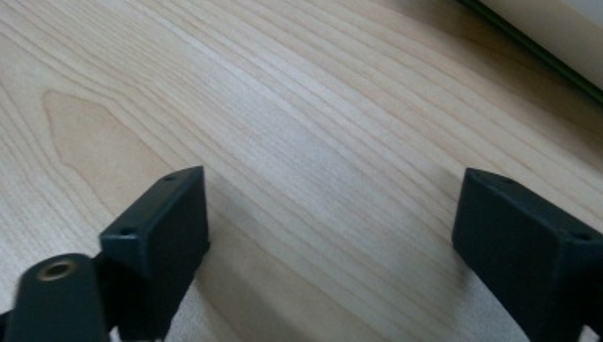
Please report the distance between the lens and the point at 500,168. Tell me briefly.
11.4 centimeters or so.
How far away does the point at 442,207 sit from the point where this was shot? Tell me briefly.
The depth is 10.8 centimeters.
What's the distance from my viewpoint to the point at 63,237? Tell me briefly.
Around 10.1 centimeters.
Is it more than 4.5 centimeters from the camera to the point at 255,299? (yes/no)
yes
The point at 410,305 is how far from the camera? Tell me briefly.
9.4 centimeters from the camera.
